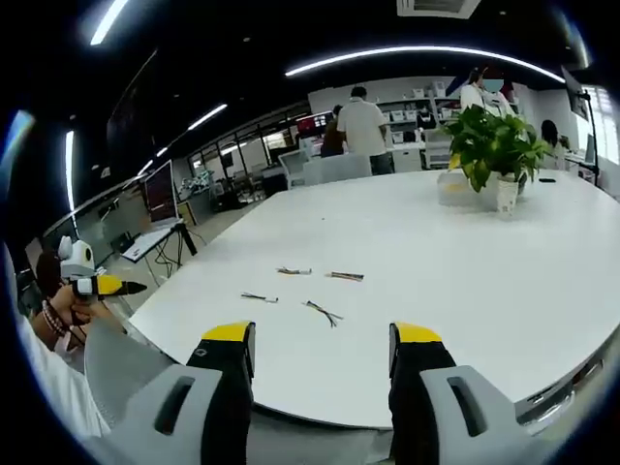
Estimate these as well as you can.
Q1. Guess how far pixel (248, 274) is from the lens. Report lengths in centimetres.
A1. 50.7 centimetres

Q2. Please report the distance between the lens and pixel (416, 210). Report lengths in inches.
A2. 23.7 inches

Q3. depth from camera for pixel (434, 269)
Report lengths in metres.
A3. 0.350 metres

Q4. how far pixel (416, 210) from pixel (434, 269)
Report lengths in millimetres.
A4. 305 millimetres

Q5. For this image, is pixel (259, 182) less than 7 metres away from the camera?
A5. Yep

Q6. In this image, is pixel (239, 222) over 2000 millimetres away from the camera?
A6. Nope

